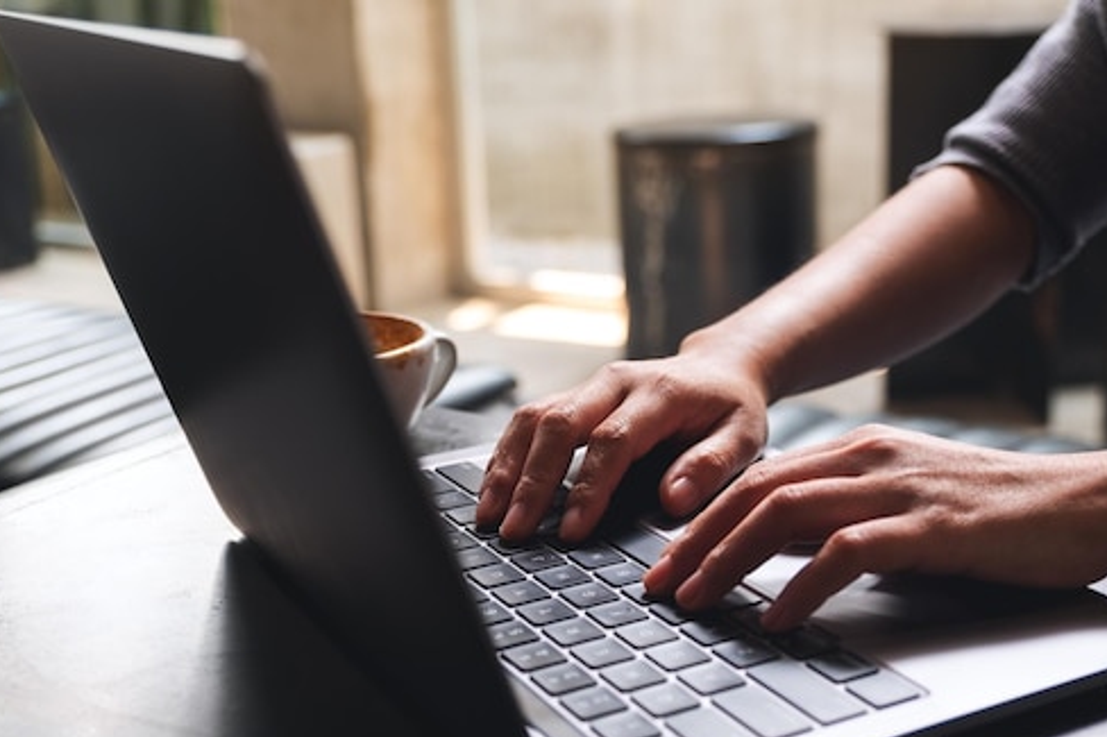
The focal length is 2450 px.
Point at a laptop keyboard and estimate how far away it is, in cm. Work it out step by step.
Location: (647, 654)
Edge pixels: (461, 568), (910, 699)
Size in pixels = √((910 - 461)² + (699 - 568)²) = 468 px
Physical size ≈ 14.5 cm
Depth = focal length × physical size / size in pixels = 2450 × 14.5 / 468 = 75.9 cm
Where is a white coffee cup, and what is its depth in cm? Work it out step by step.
Location: (409, 361)
Edge pixels: (391, 314), (425, 404)
Size in pixels = √((425 - 391)² + (404 - 314)²) = 96 px
Physical size ≈ 3.9 cm
Depth = focal length × physical size / size in pixels = 2450 × 3.9 / 96 = 99.5 cm
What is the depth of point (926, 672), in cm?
75.4
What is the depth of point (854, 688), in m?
0.741
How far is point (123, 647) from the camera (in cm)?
82.1
